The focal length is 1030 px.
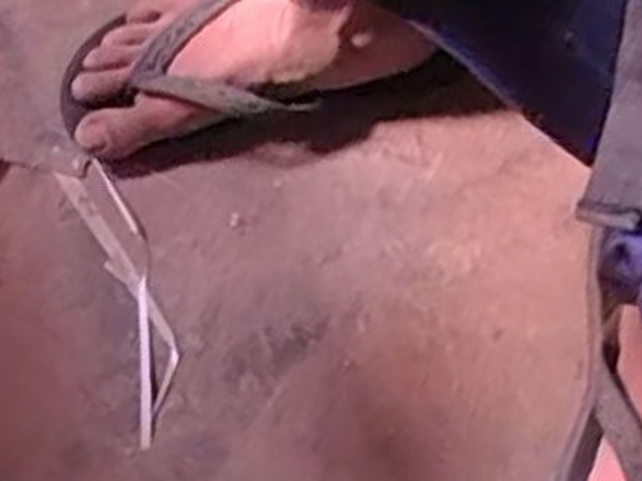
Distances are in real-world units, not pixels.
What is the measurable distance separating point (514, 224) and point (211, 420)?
0.770 ft

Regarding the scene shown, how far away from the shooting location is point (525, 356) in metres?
0.673

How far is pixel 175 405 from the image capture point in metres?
0.635

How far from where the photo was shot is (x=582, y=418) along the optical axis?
0.658m

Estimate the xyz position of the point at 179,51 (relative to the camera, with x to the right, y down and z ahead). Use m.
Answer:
(-0.093, -0.121, 0.663)

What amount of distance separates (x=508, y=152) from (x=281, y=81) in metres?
0.163

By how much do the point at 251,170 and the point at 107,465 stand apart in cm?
21.8

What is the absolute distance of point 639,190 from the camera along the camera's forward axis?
406 mm

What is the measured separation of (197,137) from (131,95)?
2.07 inches

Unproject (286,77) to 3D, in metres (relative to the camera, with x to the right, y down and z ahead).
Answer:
(-0.024, -0.102, 0.655)

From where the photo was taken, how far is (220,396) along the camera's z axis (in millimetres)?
641

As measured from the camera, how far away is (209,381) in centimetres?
64.4

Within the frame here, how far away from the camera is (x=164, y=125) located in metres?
0.682

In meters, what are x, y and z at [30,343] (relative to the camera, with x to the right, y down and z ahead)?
(-0.187, 0.066, 0.639)

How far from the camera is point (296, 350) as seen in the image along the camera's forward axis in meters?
0.656

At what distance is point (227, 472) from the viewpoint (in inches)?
24.64

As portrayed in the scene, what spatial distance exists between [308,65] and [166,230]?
139 mm
